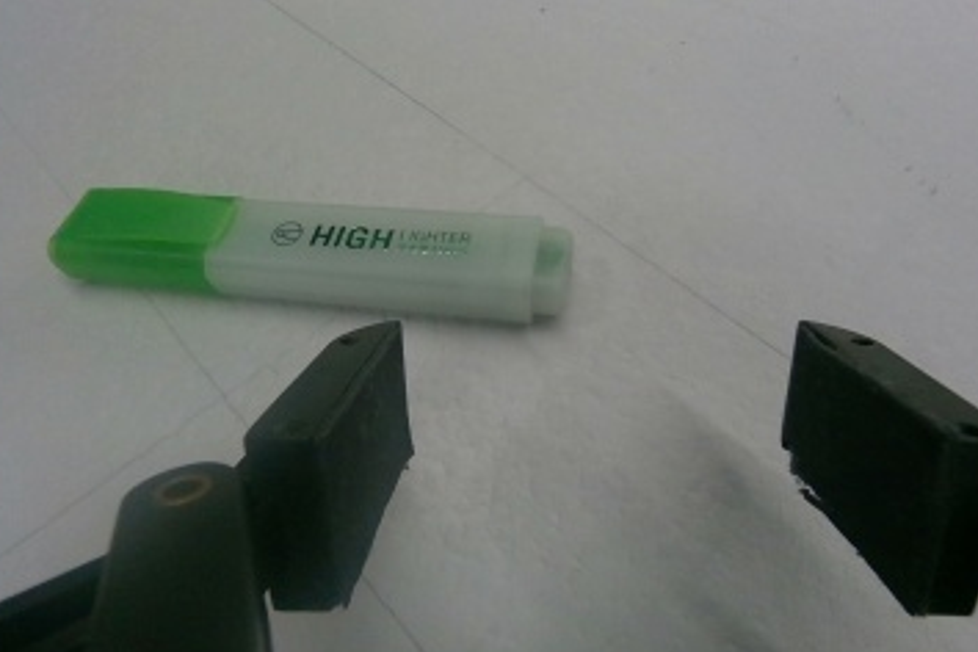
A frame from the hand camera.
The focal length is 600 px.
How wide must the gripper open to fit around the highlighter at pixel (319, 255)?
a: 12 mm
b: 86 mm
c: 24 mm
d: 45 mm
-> c: 24 mm
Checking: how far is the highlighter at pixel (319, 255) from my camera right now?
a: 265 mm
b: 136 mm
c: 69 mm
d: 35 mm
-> b: 136 mm
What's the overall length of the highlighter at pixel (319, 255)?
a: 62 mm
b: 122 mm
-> b: 122 mm
